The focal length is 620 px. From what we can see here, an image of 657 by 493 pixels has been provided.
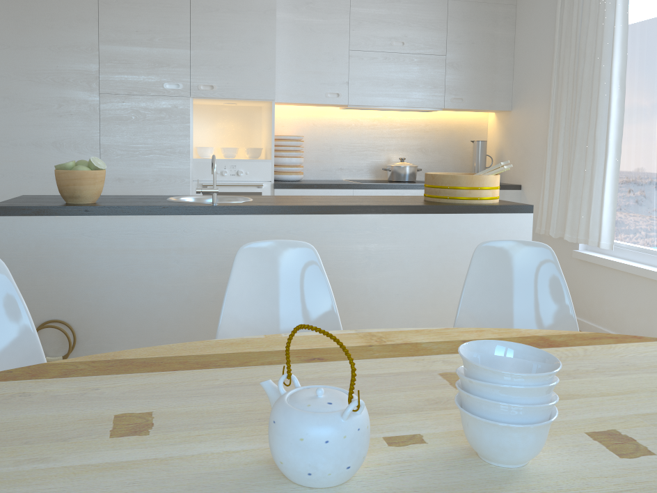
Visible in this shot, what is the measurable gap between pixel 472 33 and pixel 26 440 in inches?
183

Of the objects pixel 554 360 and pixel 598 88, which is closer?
pixel 554 360

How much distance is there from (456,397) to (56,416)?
26.6 inches

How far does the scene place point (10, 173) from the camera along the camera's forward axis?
158 inches

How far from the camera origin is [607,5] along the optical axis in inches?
149

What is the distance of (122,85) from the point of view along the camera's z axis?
13.5 feet

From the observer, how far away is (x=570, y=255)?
437cm

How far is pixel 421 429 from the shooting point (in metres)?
1.06

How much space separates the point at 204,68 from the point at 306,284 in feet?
8.91

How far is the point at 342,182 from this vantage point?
15.9 ft

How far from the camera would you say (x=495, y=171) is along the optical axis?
2.98 meters

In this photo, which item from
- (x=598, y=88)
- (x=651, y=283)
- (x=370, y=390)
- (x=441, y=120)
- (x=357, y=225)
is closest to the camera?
(x=370, y=390)

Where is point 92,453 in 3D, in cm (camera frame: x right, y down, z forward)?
(-36, 31, 95)

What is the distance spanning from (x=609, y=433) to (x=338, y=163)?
13.9ft

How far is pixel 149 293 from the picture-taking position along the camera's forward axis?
260 centimetres

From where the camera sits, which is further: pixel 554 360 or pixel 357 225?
pixel 357 225

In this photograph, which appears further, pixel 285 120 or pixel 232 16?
pixel 285 120

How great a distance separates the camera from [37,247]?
2.46 metres

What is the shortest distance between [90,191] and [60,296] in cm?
45

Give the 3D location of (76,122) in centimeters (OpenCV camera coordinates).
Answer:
(-169, -83, 407)

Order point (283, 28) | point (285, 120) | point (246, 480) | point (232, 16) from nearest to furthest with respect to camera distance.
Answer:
point (246, 480) → point (232, 16) → point (283, 28) → point (285, 120)

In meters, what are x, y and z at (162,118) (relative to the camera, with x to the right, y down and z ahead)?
(-1.15, -0.88, 4.20)

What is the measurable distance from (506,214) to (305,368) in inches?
74.2
